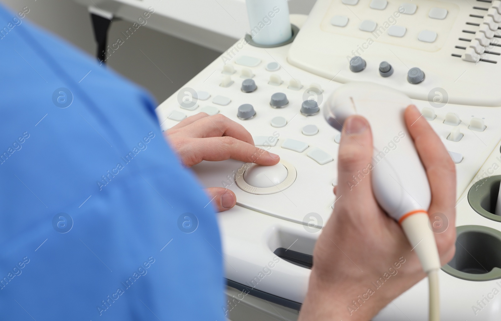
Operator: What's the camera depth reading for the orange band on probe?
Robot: About 489 mm.
